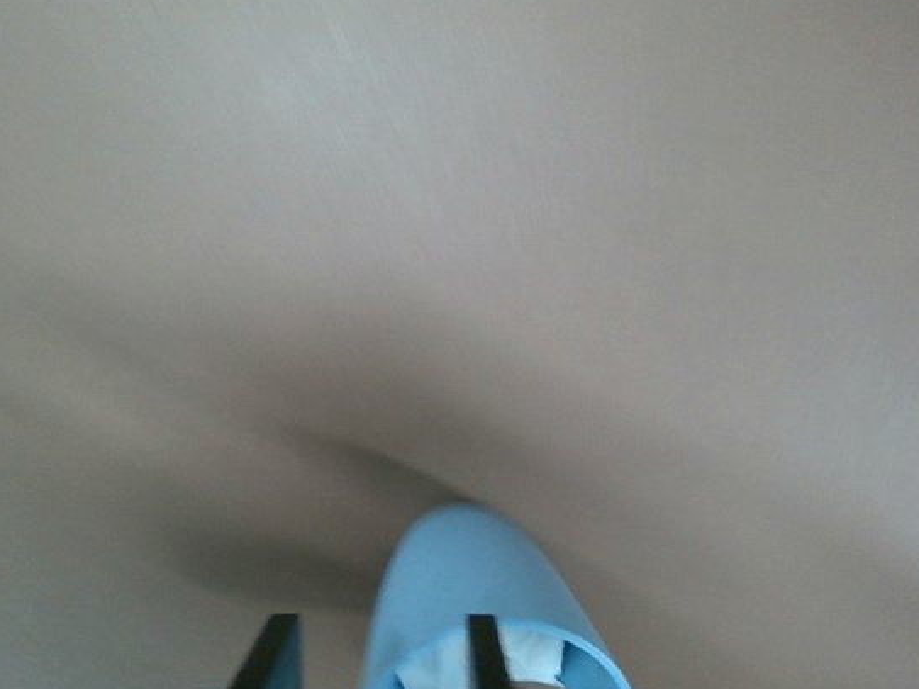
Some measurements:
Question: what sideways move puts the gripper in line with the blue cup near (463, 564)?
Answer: right 2.4 cm

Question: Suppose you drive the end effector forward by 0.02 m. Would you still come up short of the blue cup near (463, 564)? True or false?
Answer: true

